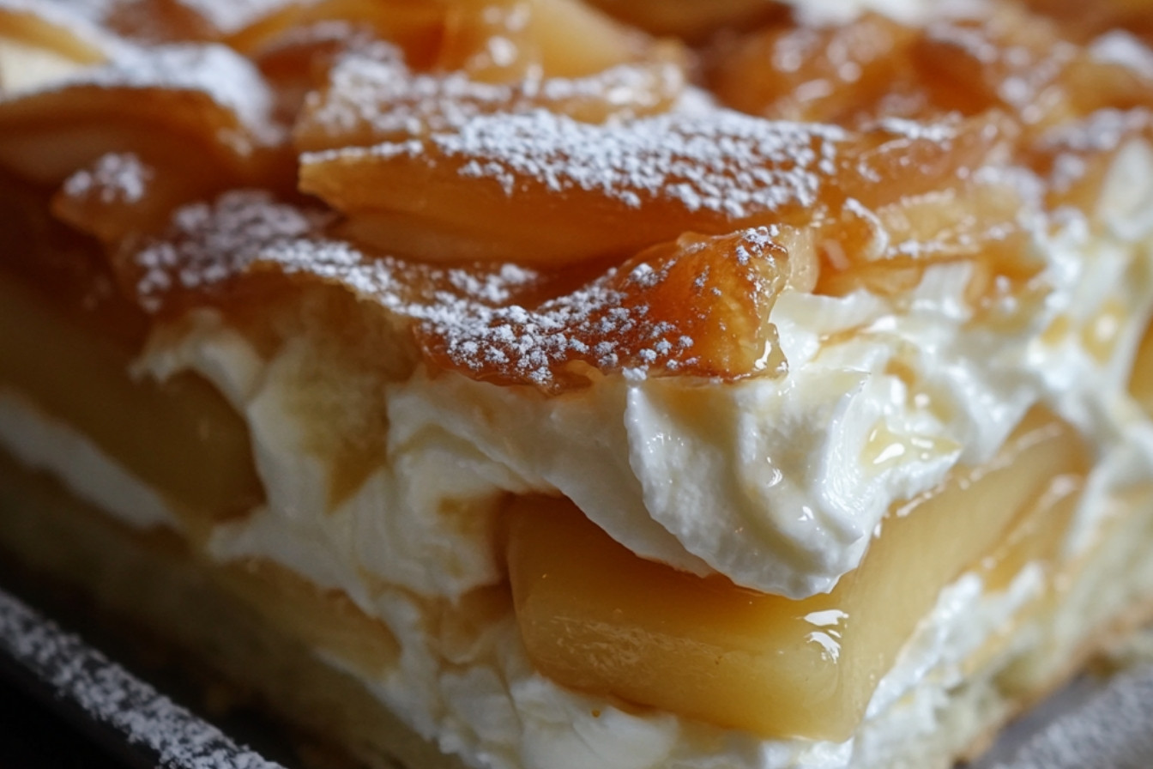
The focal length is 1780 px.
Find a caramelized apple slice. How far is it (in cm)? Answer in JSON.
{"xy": [751, 630], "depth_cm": 12.2}
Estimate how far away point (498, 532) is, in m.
0.133
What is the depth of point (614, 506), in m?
0.124
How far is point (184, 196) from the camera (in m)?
0.152
